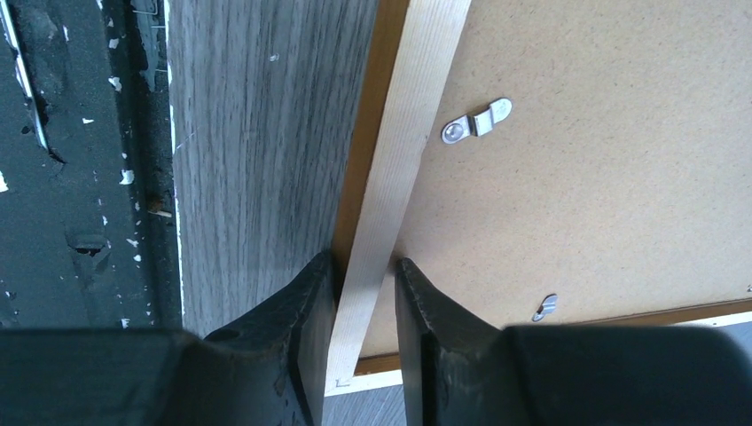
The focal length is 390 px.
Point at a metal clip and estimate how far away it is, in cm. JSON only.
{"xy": [471, 124], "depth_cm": 11.9}
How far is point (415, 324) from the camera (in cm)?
8.2
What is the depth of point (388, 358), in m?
0.19
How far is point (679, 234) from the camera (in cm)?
19.5
